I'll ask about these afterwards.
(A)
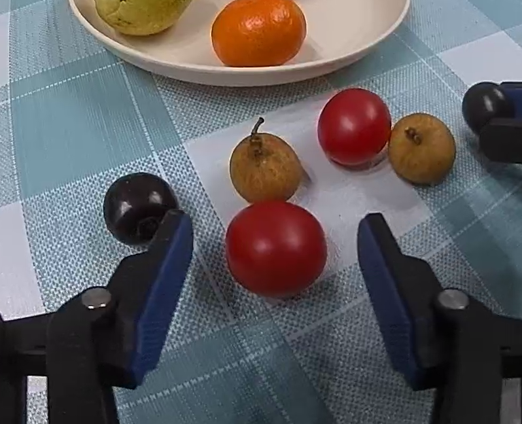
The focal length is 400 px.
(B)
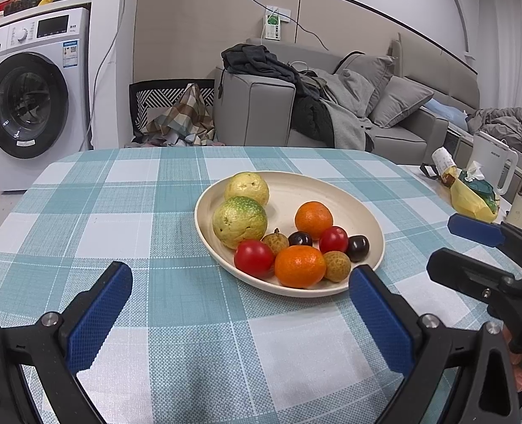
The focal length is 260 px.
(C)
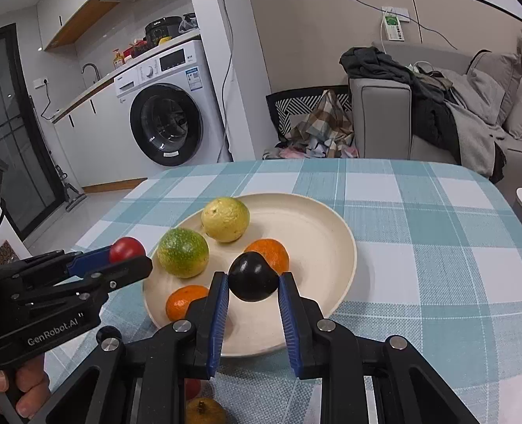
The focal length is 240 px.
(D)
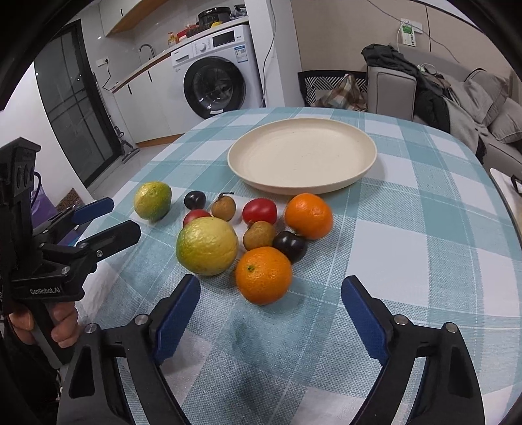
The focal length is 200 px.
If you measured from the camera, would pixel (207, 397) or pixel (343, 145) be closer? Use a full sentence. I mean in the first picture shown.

Comparing how far pixel (207, 397) and pixel (343, 145) are from the camera, the nearer is pixel (207, 397).

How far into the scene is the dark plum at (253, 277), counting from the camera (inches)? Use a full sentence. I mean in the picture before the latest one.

The depth of the dark plum at (253, 277) is 4.5 inches.

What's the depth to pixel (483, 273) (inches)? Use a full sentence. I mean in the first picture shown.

The camera is separated from pixel (483, 273) by 5.6 inches.

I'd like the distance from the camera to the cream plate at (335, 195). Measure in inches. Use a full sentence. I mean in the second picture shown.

The scene depth at the cream plate at (335, 195) is 12.7 inches.

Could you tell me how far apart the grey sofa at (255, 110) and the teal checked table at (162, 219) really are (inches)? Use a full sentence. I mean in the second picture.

In the real scene, the grey sofa at (255, 110) and the teal checked table at (162, 219) are separated by 29.0 inches, point to point.

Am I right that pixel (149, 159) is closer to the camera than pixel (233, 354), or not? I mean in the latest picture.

nope

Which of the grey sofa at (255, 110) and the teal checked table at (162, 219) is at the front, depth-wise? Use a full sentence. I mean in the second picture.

Of the two, the grey sofa at (255, 110) and the teal checked table at (162, 219), the one nearest the camera is the teal checked table.

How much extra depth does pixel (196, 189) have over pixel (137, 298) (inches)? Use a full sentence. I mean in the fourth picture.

Compared with pixel (137, 298), pixel (196, 189) is farther from the lens by 3.9 inches.

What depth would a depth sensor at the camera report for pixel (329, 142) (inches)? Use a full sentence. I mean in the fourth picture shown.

Seen from the camera, pixel (329, 142) lies at a depth of 10.8 inches.

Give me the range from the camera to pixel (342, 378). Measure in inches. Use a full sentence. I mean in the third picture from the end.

Pixel (342, 378) is at a depth of 5.8 inches.

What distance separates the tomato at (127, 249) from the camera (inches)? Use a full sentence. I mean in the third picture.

By my estimate, the tomato at (127, 249) is 6.4 inches from the camera.

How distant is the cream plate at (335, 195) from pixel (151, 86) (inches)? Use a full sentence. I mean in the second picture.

The actual distance between pixel (151, 86) and the cream plate at (335, 195) is close to 55.7 inches.

